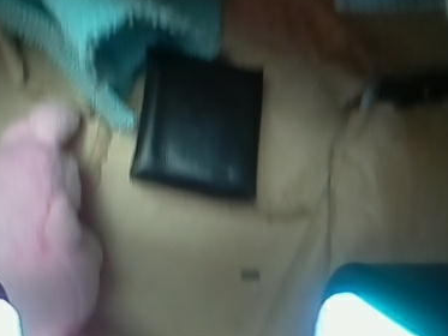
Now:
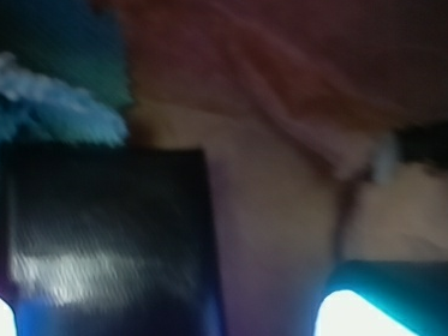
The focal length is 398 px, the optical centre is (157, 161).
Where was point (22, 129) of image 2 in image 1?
[160, 40]
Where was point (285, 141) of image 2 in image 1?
[314, 76]
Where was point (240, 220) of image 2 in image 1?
[274, 121]
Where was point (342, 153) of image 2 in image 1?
[345, 88]
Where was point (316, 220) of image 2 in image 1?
[322, 130]
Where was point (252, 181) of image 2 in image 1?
[287, 98]
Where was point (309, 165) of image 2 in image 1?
[326, 94]
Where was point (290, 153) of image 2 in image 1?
[316, 84]
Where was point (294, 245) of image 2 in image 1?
[305, 143]
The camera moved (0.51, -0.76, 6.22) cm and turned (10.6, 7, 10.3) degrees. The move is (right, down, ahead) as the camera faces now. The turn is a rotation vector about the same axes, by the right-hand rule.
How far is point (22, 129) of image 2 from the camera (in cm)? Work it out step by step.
In image 1: (160, 40)
Lens distortion: small
Without the rotation = (160, 40) rotated by (-10.6, -7, -10.3) degrees = (97, 122)
Disparity in x = 97 − 22 = 75 px
Pixels from centre = 97 − 157 = -60 px
Depth = (focal length × move right − pixels from centre × move ahead) ÷ disparity = (398 × 0.51 − (-60) × 6.22) ÷ 75 = (202.98 − (-373.2)) ÷ 75 = 576.18 ÷ 75 = 7.7 cm
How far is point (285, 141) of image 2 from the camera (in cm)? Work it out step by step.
In image 1: (314, 76)
Lens distortion: small
Without the rotation = (314, 76) rotated by (-10.6, -7, -10.3) degrees = (247, 132)
Disparity in x = 247 − 285 = -38 px
Pixels from centre = 247 − 157 = 90 px
Depth = (focal length × move right − pixels from centre × move ahead) ÷ disparity = (398 × 0.51 − 90 × 6.22) ÷ (-38) = (202.98 − 559.8) ÷ (-38) = -356.82 ÷ (-38) = 9.4 cm
